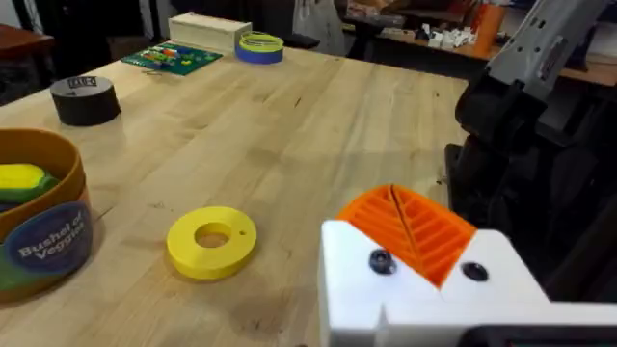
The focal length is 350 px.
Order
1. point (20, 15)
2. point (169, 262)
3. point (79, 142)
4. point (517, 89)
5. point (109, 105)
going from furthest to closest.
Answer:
point (20, 15)
point (109, 105)
point (79, 142)
point (517, 89)
point (169, 262)

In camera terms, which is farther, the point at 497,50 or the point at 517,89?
the point at 497,50

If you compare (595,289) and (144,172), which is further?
(144,172)

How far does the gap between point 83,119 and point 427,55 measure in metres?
1.827

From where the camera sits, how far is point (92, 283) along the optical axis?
317mm

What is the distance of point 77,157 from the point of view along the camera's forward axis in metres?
0.304

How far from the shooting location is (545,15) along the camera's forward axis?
35.4cm

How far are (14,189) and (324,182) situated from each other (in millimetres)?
323

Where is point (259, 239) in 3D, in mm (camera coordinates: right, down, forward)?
(-50, 67, 379)

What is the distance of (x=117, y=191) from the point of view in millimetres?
423

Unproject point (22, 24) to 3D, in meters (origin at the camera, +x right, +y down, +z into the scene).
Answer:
(-1.727, -0.930, 2.141)

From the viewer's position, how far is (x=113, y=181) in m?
0.436

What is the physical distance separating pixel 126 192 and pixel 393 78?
0.645 metres

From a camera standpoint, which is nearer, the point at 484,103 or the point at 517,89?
the point at 517,89

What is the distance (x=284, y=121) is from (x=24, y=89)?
8.665 ft

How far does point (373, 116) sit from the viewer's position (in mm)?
654

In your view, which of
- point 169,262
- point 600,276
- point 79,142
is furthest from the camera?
point 79,142

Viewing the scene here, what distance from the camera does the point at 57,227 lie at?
0.282 metres

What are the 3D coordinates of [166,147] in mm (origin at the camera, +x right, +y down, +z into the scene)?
(-203, -42, 510)

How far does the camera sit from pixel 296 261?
0.358 m

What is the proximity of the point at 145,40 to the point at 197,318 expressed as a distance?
7.820 ft

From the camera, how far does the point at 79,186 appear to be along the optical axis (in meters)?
0.301

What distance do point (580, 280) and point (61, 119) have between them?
0.656m
